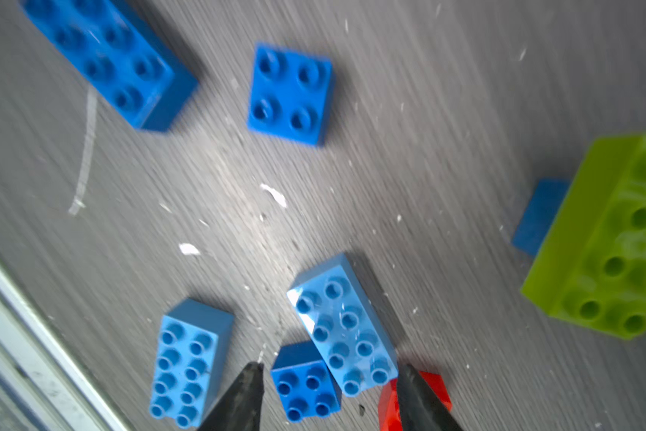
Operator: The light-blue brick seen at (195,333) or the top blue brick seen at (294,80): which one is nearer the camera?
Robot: The top blue brick is nearer the lens.
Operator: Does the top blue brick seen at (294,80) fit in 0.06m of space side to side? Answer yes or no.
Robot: Yes
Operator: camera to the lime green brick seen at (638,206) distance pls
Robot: Looks like 0.08m.
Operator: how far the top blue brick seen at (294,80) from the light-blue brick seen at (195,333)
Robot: I get 0.13m.
